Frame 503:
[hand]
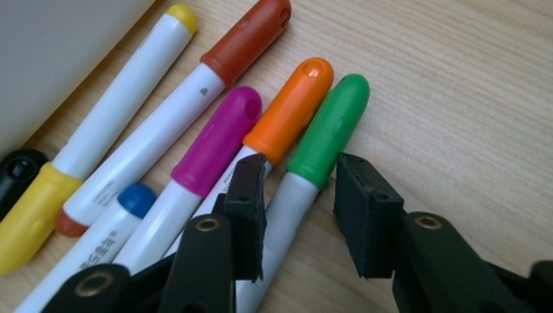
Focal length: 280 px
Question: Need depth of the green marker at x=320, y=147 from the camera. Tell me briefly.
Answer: About 4.1 in.

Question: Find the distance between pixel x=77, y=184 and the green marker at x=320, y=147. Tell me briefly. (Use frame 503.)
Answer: Roughly 3.9 in.

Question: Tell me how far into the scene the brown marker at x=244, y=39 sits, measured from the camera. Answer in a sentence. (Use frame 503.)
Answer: That's 4.6 in.

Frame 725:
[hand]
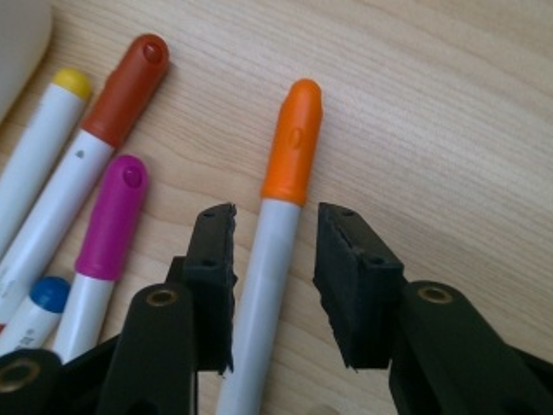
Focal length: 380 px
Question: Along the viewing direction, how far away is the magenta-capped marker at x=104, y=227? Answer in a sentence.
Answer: That's 5.2 in.

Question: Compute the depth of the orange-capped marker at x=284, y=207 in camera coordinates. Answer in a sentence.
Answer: It's roughly 5.4 in from the lens.

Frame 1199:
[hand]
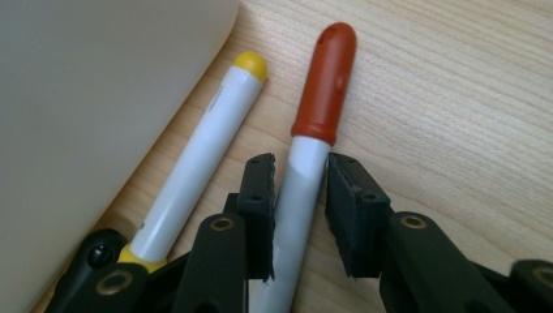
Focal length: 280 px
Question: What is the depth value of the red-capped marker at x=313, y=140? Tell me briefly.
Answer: 3.8 in.

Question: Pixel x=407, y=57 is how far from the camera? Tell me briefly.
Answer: 4.5 in, roughly.

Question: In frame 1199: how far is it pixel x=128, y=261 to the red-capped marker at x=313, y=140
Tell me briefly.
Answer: Best guess: 3.2 in.

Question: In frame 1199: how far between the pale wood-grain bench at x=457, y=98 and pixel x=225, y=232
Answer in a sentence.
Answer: My estimate is 4.0 in.

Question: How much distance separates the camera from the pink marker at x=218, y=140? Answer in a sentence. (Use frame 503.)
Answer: Its depth is about 4.3 in.

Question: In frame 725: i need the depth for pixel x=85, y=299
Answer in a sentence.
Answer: Its depth is about 5.2 in.

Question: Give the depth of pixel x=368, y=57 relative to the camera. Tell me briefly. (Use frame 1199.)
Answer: Around 4.6 in.

